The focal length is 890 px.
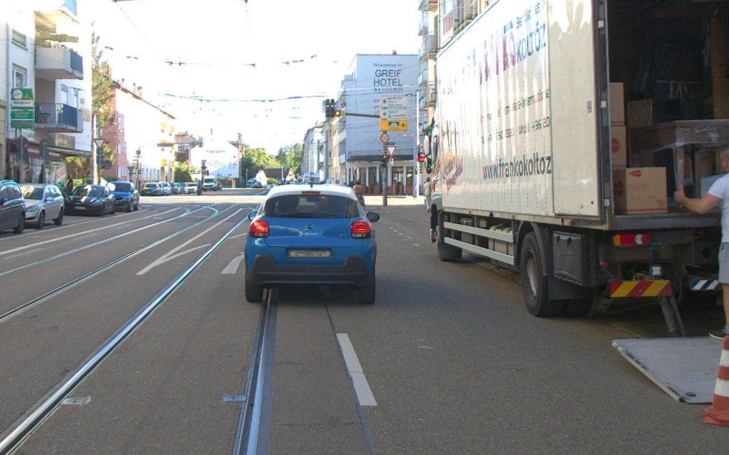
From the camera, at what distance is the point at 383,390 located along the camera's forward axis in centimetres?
687

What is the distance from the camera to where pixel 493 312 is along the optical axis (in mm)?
11263

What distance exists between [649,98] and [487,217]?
302 centimetres

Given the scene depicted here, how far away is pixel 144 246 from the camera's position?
2173 centimetres

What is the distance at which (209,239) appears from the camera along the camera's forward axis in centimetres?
2384

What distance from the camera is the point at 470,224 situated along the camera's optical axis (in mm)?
15397

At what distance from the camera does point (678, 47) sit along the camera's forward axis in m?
11.6

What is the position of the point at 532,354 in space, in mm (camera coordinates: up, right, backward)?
(-1150, 1602, -8678)

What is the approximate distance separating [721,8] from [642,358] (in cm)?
472

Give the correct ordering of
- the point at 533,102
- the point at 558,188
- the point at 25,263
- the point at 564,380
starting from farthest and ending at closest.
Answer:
the point at 25,263
the point at 533,102
the point at 558,188
the point at 564,380

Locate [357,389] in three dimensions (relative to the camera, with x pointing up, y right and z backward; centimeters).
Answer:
(-120, -6, -702)

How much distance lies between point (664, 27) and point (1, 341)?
8.75m

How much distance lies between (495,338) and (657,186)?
3124 millimetres

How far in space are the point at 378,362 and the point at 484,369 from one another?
920 mm

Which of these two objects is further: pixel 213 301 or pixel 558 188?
pixel 213 301

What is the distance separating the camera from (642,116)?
11006 millimetres

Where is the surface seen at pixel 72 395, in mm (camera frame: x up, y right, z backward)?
(-1163, -2118, -6432)

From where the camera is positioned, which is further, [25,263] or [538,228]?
[25,263]

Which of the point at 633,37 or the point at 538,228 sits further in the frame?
the point at 633,37

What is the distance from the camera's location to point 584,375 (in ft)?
25.4

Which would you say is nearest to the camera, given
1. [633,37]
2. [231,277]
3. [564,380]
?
[564,380]

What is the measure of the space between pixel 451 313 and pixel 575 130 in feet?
10.3

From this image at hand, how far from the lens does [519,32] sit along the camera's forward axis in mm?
11176
